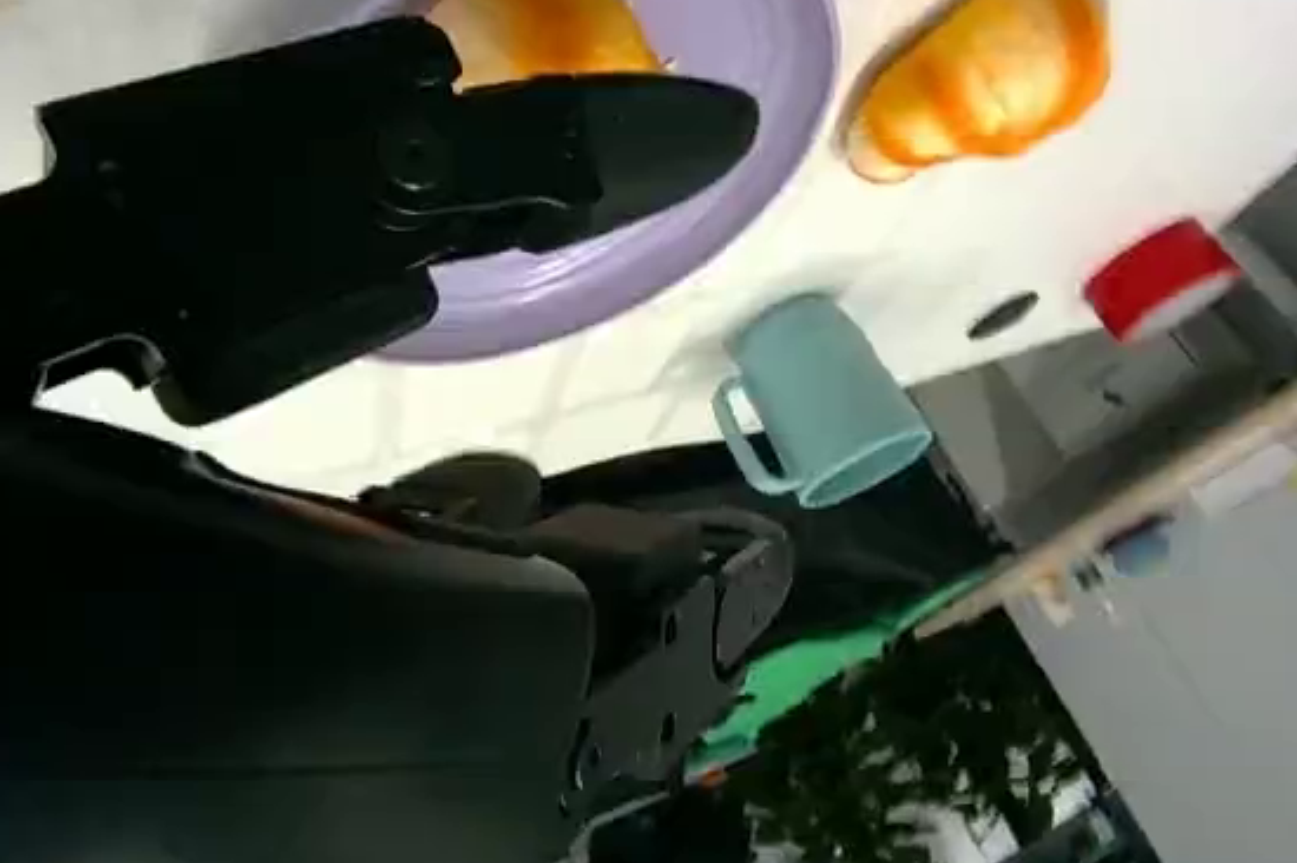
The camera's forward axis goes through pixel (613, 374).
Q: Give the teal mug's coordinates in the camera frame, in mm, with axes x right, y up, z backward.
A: [113, -24, -460]
